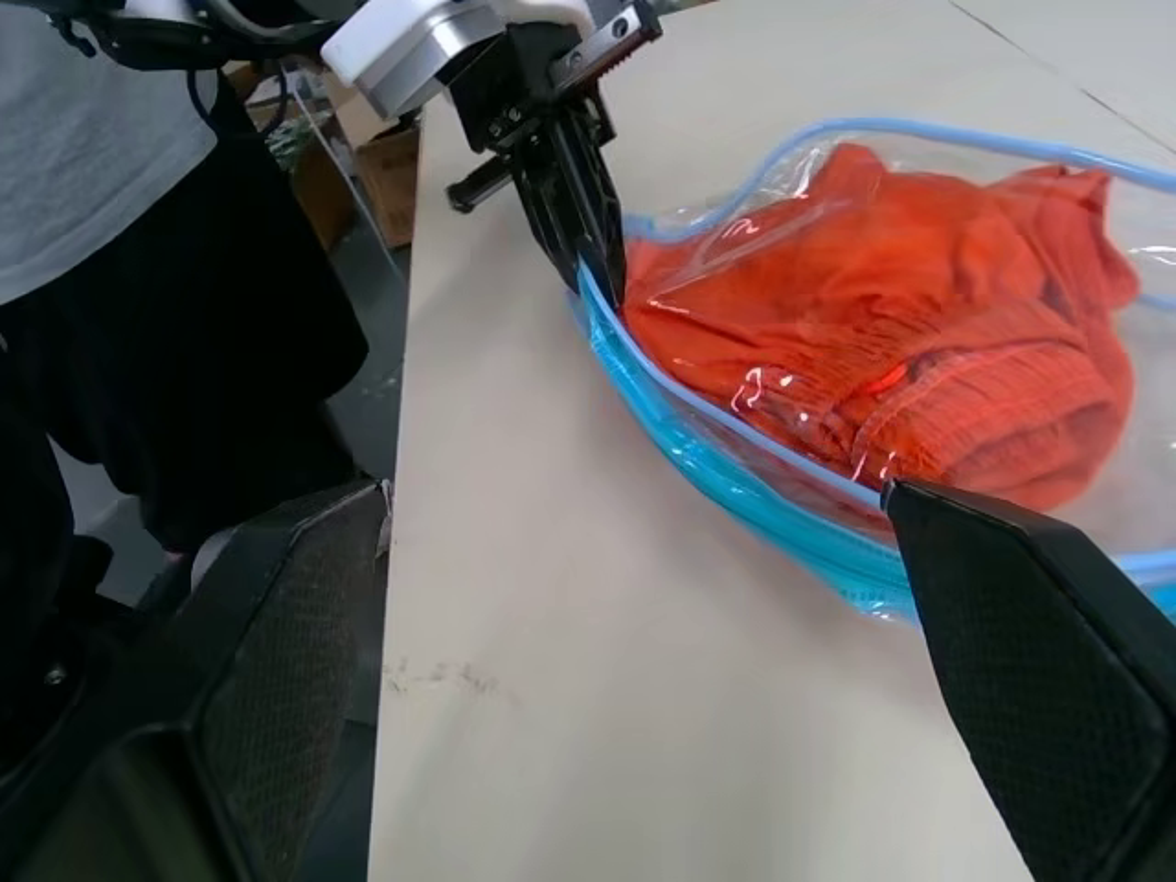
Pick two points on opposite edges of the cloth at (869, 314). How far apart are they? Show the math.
Physical span ~ 16.1 cm
Edges: (630, 283), (1122, 347)
Span in pixels = sqrt((1122 - 630)**2 + (347 - 283)**2) = 496 px
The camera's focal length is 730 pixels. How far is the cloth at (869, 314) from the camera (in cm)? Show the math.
Depth = focal length * physical span / span in pixels = 730 * 16.1 / 496 = 23.7 cm
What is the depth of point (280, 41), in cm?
25.8
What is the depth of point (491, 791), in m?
0.221
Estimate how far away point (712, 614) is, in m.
0.237
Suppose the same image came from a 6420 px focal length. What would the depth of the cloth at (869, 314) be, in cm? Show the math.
Depth = focal length * physical span / span in pixels = 6420 * 16.1 / 496 = 208.4 cm
